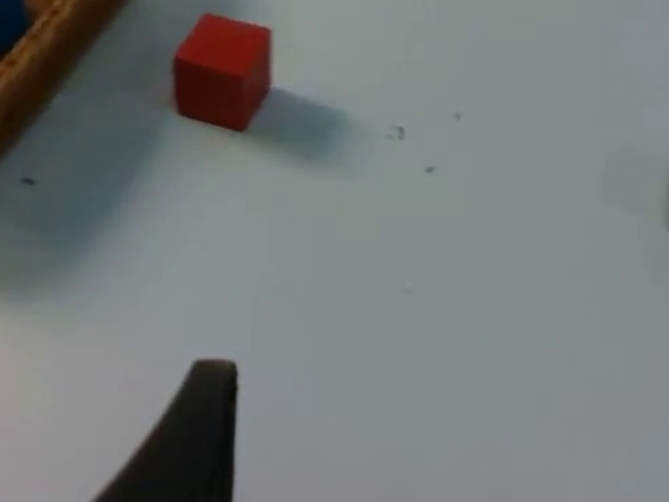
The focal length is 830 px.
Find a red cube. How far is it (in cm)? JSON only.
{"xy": [224, 59], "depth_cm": 52.3}
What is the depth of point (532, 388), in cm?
42.8
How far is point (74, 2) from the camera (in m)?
0.537
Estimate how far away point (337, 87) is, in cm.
58.0
